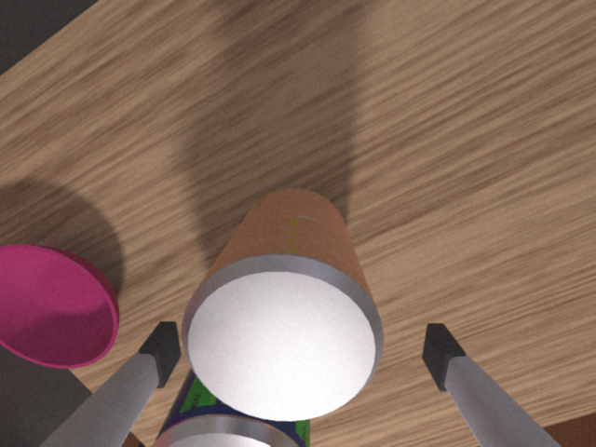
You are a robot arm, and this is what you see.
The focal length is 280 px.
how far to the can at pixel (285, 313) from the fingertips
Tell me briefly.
It measures 13 mm.
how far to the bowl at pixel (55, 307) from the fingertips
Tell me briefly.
It measures 235 mm.
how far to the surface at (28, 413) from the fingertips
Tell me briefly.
It measures 349 mm.
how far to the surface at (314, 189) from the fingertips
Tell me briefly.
It measures 113 mm.
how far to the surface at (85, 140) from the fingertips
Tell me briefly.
It measures 192 mm.
